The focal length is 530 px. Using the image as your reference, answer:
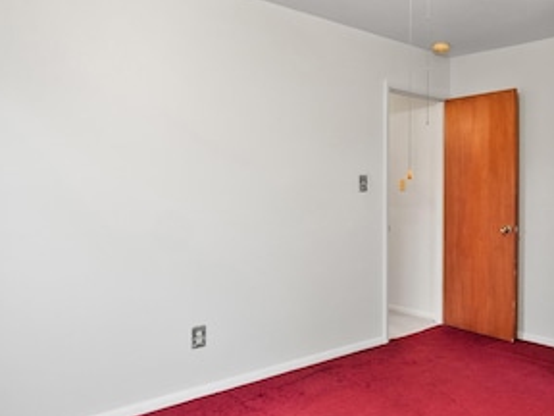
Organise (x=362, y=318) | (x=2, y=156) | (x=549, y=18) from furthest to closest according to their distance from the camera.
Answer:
(x=362, y=318), (x=549, y=18), (x=2, y=156)

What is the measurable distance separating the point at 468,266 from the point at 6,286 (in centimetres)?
322

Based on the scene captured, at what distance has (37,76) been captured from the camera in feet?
9.11

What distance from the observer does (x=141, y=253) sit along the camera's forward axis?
3080mm

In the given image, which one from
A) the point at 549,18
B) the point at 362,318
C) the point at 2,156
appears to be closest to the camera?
the point at 2,156

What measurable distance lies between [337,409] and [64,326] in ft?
4.71

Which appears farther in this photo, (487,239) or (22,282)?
(487,239)

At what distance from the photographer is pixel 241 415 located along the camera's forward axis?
2.97 meters

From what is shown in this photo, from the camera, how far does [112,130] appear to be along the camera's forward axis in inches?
117

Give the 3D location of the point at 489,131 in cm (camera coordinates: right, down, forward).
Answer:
(173, -62, 406)

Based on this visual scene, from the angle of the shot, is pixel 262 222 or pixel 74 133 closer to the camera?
pixel 74 133

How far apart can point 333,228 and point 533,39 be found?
2.14 m

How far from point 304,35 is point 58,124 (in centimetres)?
163

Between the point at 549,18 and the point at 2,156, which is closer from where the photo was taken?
the point at 2,156

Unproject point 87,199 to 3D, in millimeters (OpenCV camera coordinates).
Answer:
(-898, -50, 2925)

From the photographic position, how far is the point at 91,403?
2.96 metres

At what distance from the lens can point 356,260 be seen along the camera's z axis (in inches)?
154

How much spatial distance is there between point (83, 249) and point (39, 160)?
472mm

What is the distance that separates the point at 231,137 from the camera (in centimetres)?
335

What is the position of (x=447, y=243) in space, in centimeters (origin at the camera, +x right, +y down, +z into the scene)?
(151, 31, 450)

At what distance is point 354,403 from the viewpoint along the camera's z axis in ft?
9.86

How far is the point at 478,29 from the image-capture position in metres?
3.65

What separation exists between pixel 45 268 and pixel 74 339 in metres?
0.38
